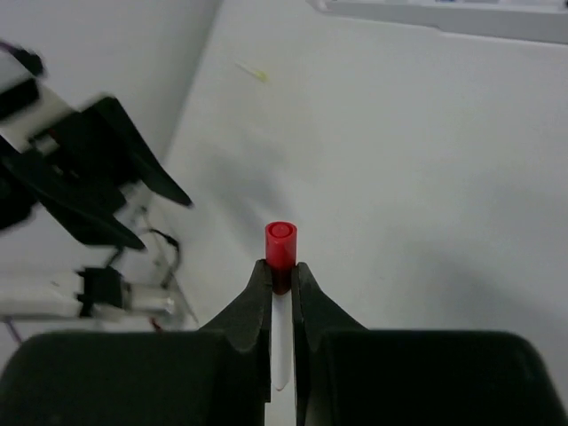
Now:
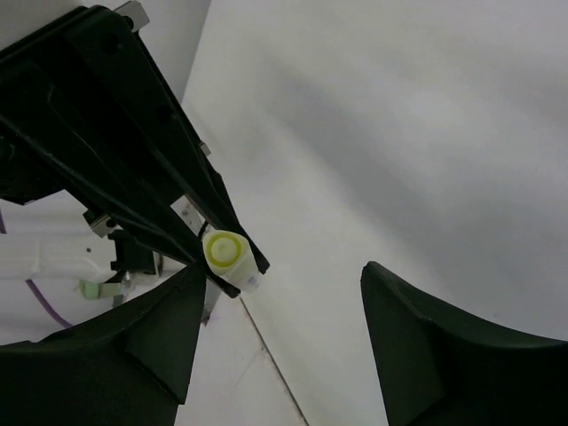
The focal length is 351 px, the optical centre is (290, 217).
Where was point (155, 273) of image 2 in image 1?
[122, 307]
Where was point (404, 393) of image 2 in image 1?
on the gripper
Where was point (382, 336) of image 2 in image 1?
on the gripper
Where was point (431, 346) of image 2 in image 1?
on the gripper
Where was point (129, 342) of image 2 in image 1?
on the gripper
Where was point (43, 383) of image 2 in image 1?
on the gripper
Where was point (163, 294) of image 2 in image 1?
on the gripper
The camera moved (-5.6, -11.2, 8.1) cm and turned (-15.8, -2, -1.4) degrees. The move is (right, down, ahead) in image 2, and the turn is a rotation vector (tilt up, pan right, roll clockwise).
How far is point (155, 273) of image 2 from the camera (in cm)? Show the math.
Match in image 1: (122, 307)
Lens distortion: small
Corrected for the turn = (122, 307) rotated by (15.8, 2, 1.4) degrees = (141, 204)
Disparity in y = 204 - 273 = -69 px
Pixels from centre = 204 - 217 = -13 px
Depth = (focal length × move down - pixels from centre × move ahead) / disparity = (351 × (-11.2) - (-13) × 8.1) / (-69) = (-3931.2 - (-105.3)) / (-69) = -3825.9 / (-69) = 55.4 cm
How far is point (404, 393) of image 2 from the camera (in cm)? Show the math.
Match in image 1: it moves with the camera, so can't triangulate
Depth ≈ 9.6 cm
